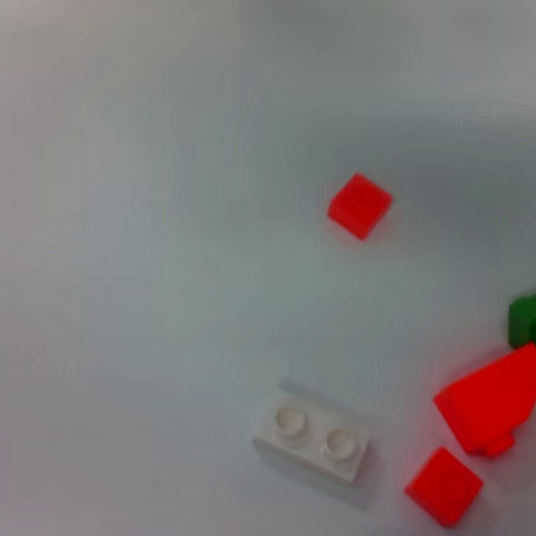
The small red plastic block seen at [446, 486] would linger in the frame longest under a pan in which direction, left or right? Right
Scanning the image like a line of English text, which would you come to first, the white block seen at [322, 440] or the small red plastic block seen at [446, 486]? The white block
